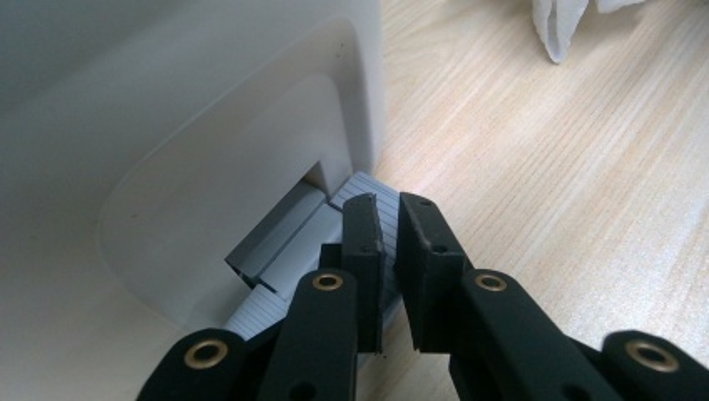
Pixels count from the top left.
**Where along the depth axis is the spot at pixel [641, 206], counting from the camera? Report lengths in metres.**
0.122 metres

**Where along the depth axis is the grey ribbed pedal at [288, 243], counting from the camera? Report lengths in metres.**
0.100 metres

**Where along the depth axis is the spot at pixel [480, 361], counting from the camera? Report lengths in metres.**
0.061 metres

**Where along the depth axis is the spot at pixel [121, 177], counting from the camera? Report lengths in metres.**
0.062 metres

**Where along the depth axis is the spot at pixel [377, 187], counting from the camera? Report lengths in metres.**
0.112 metres

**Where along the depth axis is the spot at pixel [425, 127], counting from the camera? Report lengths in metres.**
0.160 metres

